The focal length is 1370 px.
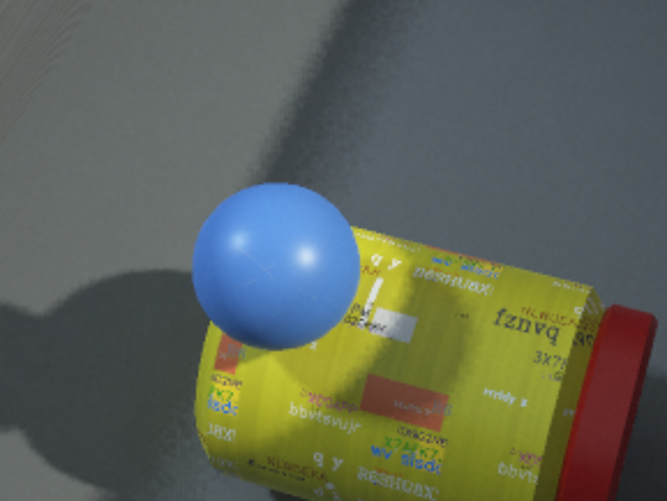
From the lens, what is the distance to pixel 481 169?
0.493 m

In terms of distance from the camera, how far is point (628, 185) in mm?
485

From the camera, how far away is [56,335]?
0.462m

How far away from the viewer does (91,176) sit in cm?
50.2

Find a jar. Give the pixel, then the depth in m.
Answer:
(444,405), 0.355 m

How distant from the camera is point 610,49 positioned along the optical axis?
52.4cm

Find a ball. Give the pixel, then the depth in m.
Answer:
(275, 266), 0.329 m

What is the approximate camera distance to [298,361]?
14.37 inches
